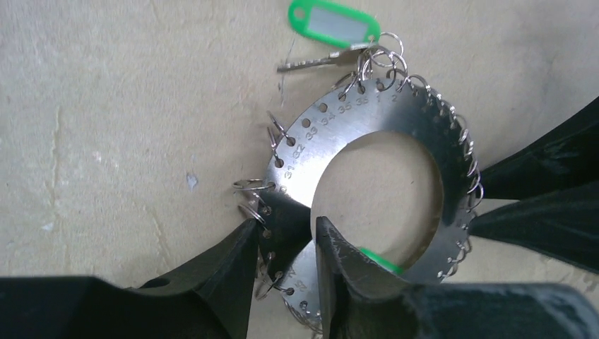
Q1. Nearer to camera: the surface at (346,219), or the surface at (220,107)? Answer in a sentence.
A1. Out of the surface at (346,219) and the surface at (220,107), closest to the camera is the surface at (220,107).

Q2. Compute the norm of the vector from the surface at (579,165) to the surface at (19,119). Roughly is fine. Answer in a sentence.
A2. The distance separating the surface at (579,165) and the surface at (19,119) is roughly 282 mm.

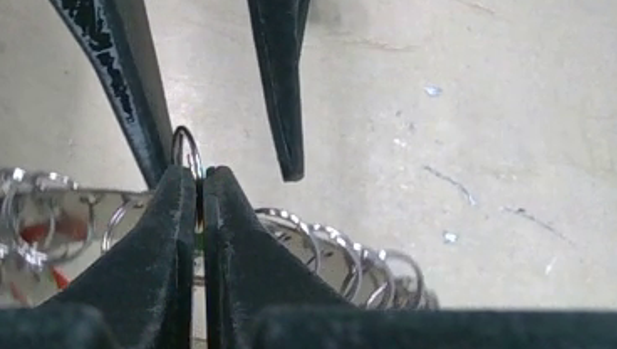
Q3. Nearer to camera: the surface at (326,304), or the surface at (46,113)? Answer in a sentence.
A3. Out of the surface at (326,304) and the surface at (46,113), closest to the camera is the surface at (326,304).

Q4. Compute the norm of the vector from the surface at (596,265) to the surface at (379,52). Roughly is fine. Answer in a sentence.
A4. The distance separating the surface at (596,265) and the surface at (379,52) is roughly 133 mm.

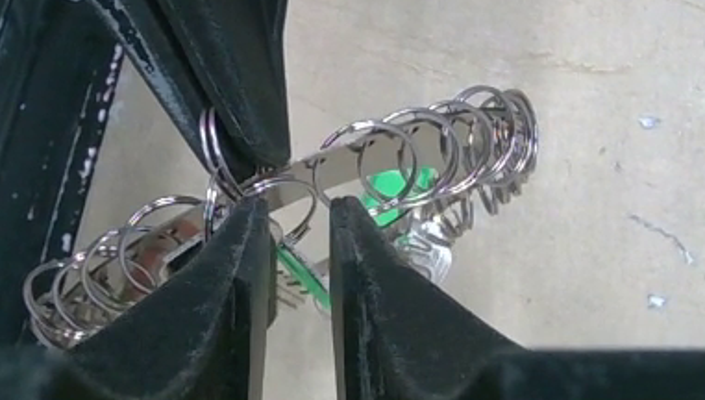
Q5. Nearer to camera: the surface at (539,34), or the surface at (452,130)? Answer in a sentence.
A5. Out of the surface at (539,34) and the surface at (452,130), closest to the camera is the surface at (452,130).

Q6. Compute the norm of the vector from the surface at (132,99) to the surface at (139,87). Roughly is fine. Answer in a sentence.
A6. The distance separating the surface at (132,99) and the surface at (139,87) is roughly 6 mm.

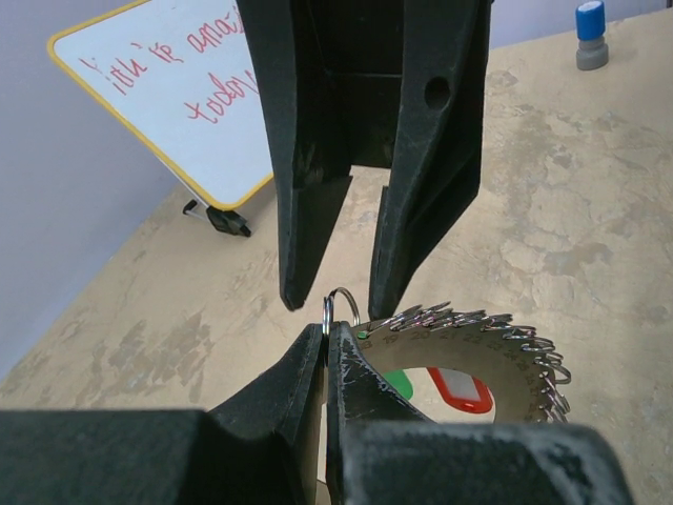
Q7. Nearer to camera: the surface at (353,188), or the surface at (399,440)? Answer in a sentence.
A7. Out of the surface at (353,188) and the surface at (399,440), closest to the camera is the surface at (399,440).

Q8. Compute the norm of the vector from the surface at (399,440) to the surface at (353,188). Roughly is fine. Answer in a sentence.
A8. The distance separating the surface at (399,440) and the surface at (353,188) is roughly 504 mm.

